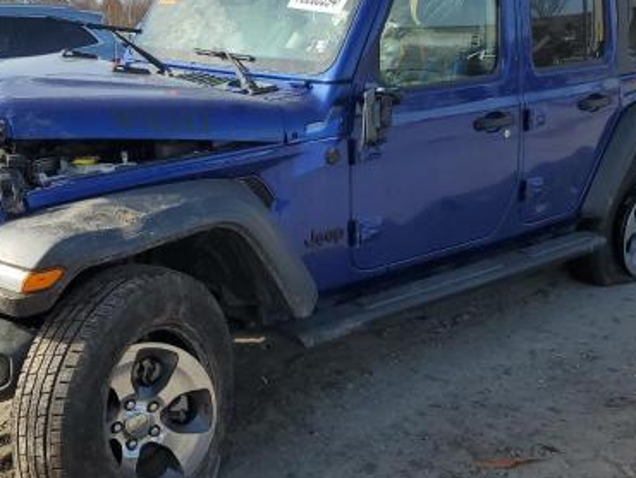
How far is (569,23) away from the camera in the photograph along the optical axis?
15.5ft

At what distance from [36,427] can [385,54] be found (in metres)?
2.12

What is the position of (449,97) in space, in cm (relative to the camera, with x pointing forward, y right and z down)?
(406, 60, -65)

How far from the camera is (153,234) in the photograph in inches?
111

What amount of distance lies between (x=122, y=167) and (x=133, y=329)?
630 mm

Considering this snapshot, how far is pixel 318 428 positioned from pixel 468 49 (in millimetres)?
1902

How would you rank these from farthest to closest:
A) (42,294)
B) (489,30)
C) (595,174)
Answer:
(595,174)
(489,30)
(42,294)

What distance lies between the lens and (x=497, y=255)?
4.64m

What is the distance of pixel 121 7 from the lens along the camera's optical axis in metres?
13.3

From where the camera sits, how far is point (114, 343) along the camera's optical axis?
273 centimetres

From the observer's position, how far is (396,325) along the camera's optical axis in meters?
4.80

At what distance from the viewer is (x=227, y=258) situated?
11.1ft

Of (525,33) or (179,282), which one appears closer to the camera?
(179,282)

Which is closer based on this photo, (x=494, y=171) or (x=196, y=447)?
(x=196, y=447)

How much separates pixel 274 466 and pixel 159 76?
1737mm

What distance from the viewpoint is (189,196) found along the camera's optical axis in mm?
3033

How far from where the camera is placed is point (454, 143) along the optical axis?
410cm

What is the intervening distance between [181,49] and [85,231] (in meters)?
1.75

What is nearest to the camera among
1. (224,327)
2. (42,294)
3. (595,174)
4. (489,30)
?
(42,294)

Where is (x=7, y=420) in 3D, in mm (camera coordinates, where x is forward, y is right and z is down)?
(3673, -1319, 771)

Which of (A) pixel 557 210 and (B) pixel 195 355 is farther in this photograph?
(A) pixel 557 210

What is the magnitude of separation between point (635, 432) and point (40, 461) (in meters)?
2.43

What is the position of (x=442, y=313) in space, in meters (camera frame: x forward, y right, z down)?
(5.00, 0.70, 0.42)
